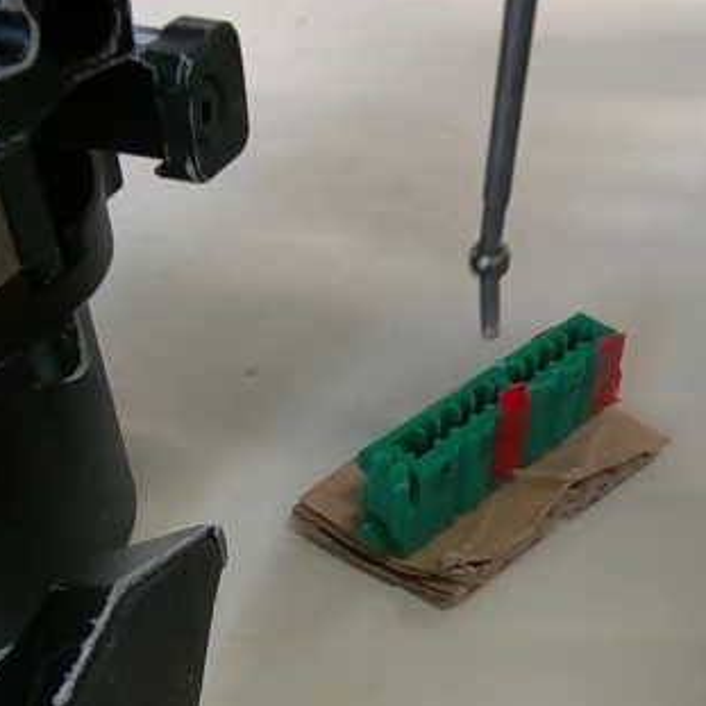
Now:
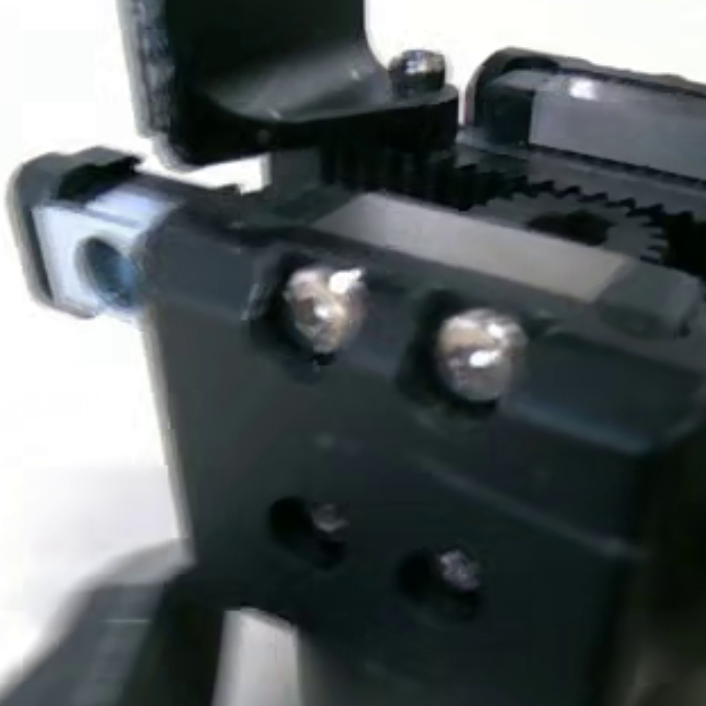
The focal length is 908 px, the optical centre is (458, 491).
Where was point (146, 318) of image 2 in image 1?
out of view
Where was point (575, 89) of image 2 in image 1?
out of view
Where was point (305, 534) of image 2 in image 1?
out of view
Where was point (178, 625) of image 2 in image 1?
on the gripper
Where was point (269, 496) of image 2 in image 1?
out of view
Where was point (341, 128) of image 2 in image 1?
out of view
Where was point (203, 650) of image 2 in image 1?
on the gripper
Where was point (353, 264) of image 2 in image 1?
out of view
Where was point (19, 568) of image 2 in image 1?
out of view
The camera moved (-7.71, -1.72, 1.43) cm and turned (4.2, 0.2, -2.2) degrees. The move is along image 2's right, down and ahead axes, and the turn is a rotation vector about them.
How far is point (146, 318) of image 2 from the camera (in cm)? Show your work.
Same point in image 1: out of view, so can't triangulate
Depth by eye ~ 6.0 cm
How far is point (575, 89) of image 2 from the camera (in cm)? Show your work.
Same point in image 1: out of view, so can't triangulate
Depth by eye ~ 7.6 cm
